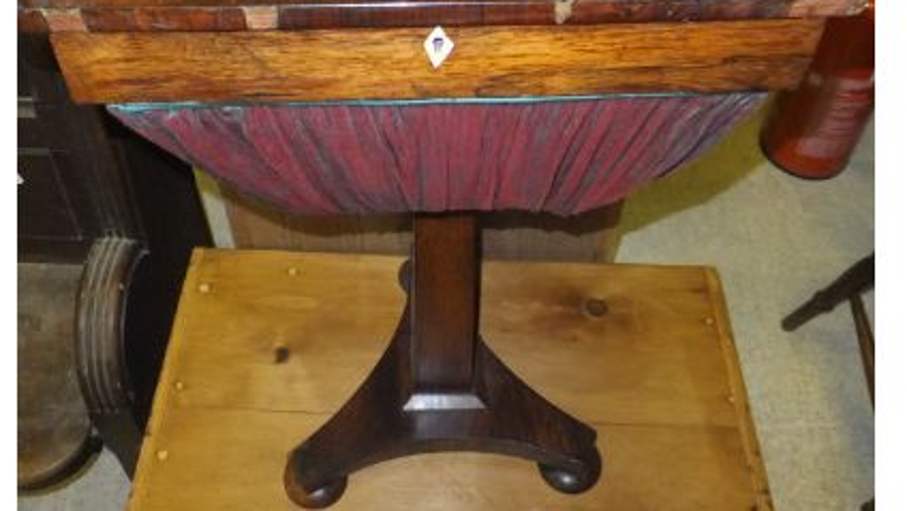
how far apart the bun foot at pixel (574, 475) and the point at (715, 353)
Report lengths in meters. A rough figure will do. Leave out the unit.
0.21
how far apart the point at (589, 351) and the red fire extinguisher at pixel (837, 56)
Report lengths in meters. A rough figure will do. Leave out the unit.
0.51
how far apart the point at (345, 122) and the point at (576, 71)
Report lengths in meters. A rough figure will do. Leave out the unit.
0.16
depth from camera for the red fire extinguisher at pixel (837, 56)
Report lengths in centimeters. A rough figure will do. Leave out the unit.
157
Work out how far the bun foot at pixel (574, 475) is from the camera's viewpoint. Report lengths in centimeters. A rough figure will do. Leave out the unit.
121
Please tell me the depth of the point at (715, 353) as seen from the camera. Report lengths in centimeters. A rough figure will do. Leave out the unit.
132
